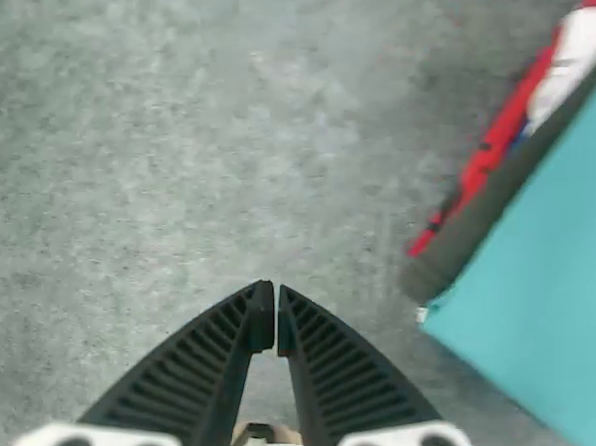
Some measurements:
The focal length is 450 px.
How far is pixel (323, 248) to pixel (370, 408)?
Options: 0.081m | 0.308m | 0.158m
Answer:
0.158m
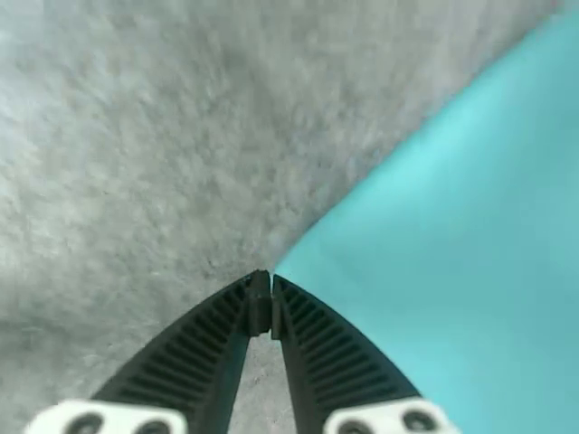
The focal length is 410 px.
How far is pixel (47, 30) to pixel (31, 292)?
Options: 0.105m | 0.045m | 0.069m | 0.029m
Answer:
0.105m
